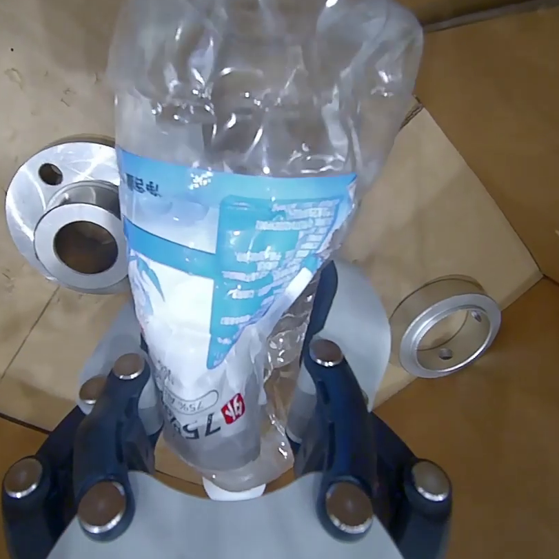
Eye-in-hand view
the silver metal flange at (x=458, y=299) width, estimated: 5 centimeters
